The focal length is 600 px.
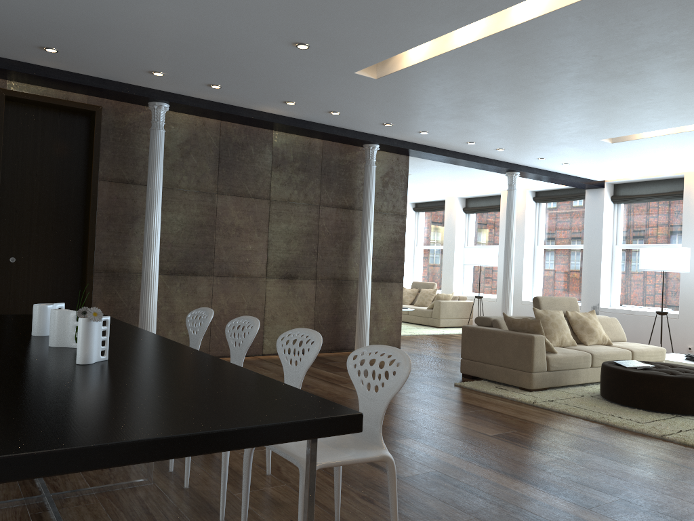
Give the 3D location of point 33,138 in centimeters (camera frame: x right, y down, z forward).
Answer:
(-334, -130, 640)

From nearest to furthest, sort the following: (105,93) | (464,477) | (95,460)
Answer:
(95,460) < (464,477) < (105,93)

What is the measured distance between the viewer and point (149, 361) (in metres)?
2.56

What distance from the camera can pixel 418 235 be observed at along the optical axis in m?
16.0

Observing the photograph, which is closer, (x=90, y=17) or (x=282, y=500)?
(x=282, y=500)

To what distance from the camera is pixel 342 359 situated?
25.5 feet

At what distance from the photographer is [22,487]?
3.00 m

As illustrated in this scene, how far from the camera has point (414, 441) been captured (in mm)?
4151

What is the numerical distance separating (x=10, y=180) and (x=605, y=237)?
31.8 ft

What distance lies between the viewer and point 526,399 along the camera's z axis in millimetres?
5626

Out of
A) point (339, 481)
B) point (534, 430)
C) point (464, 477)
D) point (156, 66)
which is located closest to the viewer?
point (339, 481)

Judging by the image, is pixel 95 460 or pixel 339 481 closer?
pixel 95 460

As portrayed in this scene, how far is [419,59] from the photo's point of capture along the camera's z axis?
526 cm

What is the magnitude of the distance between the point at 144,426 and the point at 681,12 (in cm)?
428

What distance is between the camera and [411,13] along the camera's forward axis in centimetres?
426

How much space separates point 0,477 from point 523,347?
5460mm

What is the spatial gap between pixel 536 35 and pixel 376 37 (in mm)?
1218

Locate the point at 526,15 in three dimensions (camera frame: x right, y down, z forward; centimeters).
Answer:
(129, -176, 431)

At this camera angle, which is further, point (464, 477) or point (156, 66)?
point (156, 66)

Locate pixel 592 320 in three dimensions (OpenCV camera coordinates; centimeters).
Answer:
(299, 73, 734)

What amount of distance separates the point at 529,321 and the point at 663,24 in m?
3.02

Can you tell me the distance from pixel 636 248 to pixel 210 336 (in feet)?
26.0

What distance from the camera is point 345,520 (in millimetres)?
2789
